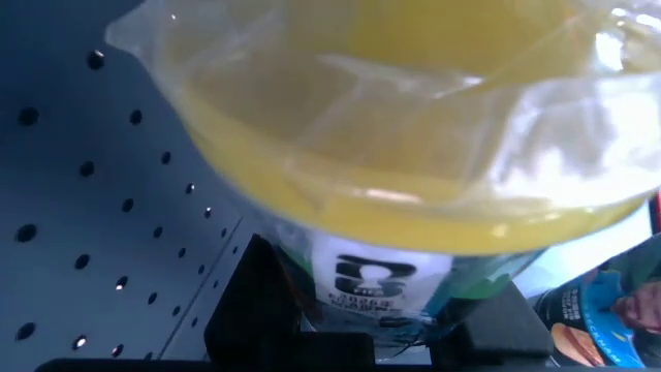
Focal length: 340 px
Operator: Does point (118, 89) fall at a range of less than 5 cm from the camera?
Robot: no
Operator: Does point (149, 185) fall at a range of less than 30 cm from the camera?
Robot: yes
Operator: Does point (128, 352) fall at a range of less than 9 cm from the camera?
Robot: no
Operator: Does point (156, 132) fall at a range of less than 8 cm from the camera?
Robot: no
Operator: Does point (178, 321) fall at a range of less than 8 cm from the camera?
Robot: no
